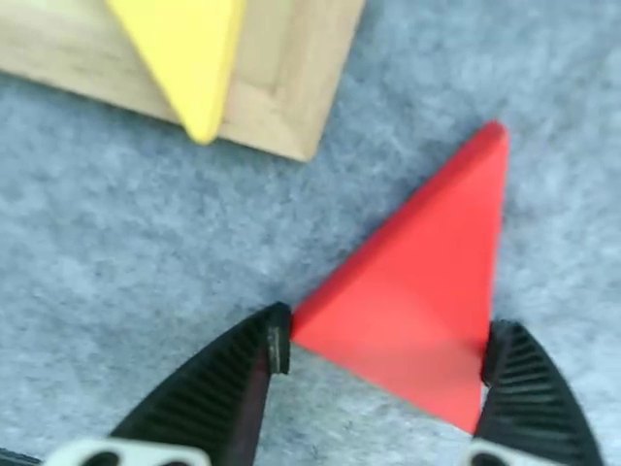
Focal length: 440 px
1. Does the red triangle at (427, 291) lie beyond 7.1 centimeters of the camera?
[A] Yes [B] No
[A]
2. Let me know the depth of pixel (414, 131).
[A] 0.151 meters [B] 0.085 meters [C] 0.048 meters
[B]
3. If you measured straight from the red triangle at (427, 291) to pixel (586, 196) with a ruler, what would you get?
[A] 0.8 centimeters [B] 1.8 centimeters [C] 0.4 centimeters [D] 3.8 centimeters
[D]
